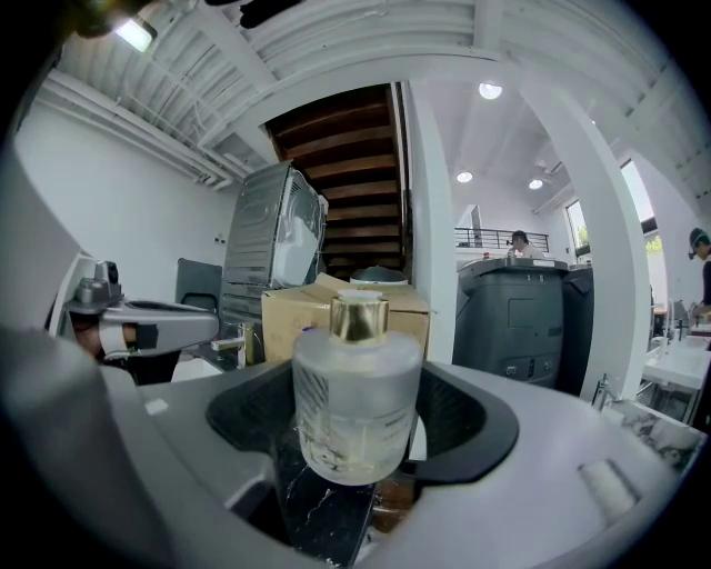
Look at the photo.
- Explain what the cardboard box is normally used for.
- It is normally used for storing or shipping things.
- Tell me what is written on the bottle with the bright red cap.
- The bottle's cap is gold, not red, and the writing on it is too unclear to read.
- Depth order question: does the gold cap at (x=358, y=319) come after pixel (x=402, y=327) going away from the camera? True or false?
- false
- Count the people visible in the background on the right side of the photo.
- Two people
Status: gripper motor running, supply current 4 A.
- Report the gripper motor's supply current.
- 4 A
